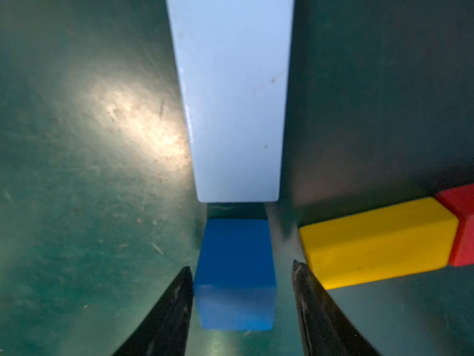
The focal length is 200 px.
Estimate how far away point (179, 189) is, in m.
0.084
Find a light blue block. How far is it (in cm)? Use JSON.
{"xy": [232, 101], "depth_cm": 5.6}
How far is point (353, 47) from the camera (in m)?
0.060
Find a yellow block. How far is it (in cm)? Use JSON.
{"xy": [377, 243], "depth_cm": 8.1}
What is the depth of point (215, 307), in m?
0.074
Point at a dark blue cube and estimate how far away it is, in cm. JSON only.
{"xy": [234, 271], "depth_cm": 7.4}
